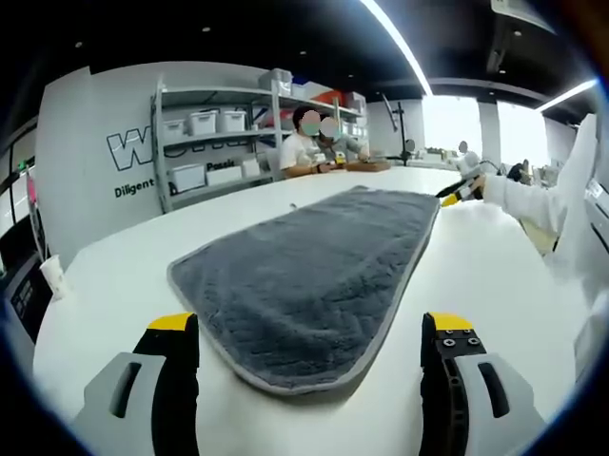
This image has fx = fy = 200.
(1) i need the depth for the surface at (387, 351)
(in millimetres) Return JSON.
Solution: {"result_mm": 135}
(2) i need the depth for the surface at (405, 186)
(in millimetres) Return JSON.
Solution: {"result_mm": 783}
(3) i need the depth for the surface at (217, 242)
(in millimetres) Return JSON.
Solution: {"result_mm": 348}
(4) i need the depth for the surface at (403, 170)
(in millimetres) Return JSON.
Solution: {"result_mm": 1446}
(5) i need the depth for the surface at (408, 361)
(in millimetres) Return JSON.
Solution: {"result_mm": 120}
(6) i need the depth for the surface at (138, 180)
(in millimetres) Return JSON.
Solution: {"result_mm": 1679}
